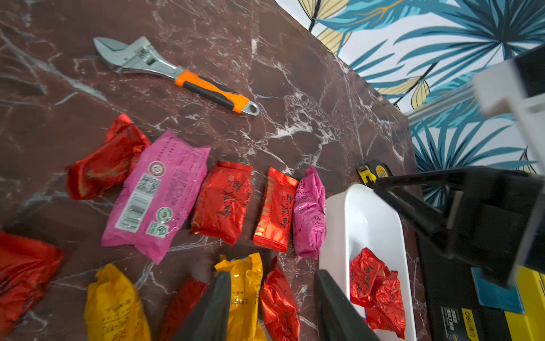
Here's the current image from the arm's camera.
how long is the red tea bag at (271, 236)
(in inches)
approximately 4.1in
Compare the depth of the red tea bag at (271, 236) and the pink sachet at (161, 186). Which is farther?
the red tea bag
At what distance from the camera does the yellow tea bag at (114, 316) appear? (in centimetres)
approximately 12.6cm
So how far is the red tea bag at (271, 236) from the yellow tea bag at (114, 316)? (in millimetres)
approximately 172mm
